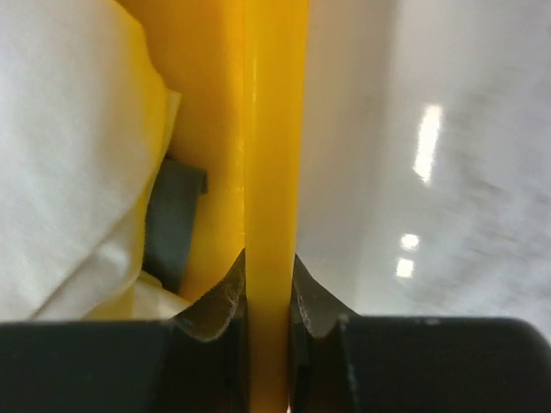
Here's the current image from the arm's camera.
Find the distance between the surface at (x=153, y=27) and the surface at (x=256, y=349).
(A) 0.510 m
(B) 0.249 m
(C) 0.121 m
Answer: (C)
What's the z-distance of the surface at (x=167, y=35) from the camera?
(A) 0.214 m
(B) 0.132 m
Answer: (B)
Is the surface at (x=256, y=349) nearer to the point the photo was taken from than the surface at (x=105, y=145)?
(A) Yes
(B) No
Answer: (A)
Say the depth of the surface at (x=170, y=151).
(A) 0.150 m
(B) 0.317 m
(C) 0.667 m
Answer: (A)
